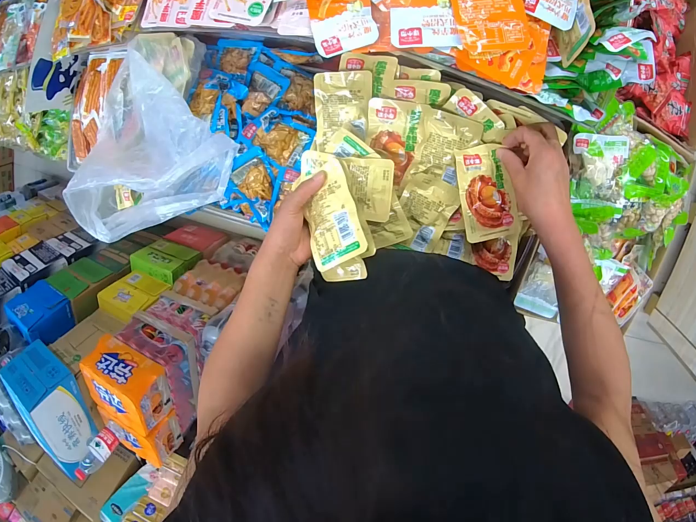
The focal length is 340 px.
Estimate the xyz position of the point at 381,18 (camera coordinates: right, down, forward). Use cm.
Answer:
(2.4, -24.1, 27.2)

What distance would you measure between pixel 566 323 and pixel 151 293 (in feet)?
3.855

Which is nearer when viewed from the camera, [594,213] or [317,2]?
[317,2]

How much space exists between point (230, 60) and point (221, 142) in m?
0.165

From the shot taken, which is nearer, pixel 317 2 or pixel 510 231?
pixel 317 2

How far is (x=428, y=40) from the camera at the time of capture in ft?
0.845

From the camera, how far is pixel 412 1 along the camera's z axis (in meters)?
0.238

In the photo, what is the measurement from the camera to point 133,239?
130.8 centimetres

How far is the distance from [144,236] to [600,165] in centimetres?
159.7

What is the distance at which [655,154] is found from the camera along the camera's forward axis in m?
0.285

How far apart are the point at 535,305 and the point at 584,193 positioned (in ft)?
0.606

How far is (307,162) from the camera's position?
40.4 cm

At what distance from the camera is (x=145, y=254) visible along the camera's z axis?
1179 mm

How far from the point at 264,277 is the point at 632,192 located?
0.486 m

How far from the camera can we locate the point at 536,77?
25.5cm

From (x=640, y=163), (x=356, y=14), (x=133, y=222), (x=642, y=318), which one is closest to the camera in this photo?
(x=356, y=14)

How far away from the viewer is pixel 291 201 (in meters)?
0.391

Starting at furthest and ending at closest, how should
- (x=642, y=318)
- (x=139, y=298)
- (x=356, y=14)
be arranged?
1. (x=642, y=318)
2. (x=139, y=298)
3. (x=356, y=14)

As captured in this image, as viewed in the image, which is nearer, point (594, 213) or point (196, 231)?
point (594, 213)

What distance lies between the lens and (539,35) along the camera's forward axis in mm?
231

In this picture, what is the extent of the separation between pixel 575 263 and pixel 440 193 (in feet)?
0.602

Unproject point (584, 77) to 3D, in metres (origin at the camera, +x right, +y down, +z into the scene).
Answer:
(0.254, -0.208, 0.265)

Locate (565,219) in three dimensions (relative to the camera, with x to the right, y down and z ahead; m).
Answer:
(0.219, -0.043, 0.289)
